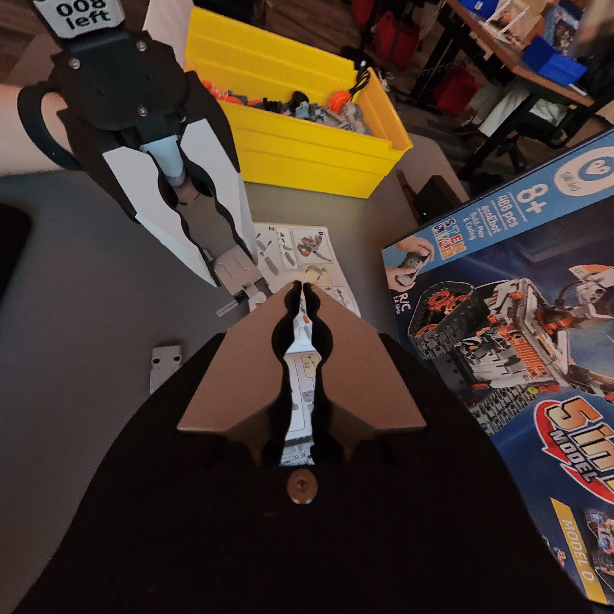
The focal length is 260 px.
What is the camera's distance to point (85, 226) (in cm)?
26.6

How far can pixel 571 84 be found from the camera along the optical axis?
1633 millimetres

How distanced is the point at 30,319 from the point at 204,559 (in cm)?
27.7

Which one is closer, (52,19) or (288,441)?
(52,19)

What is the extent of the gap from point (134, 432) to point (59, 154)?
27.5 centimetres

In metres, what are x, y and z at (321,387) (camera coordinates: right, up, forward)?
(0.004, -0.023, 0.075)

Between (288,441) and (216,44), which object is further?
(216,44)

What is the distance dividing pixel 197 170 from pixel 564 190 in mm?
305

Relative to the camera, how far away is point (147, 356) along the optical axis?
0.751ft

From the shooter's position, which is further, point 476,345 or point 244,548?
point 476,345

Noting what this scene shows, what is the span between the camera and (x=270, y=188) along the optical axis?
1.240ft

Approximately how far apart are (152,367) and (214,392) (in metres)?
0.189

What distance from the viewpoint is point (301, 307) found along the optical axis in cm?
27.9

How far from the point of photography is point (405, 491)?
4.9cm

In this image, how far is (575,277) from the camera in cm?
20.1

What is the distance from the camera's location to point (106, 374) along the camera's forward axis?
0.214 meters

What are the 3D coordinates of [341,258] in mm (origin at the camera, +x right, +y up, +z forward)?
(47, 67, 356)

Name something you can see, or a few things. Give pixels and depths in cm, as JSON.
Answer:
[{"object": "yellow bin", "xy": [309, 146], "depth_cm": 32.7}, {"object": "open instruction sheet", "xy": [299, 252], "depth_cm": 33.4}]
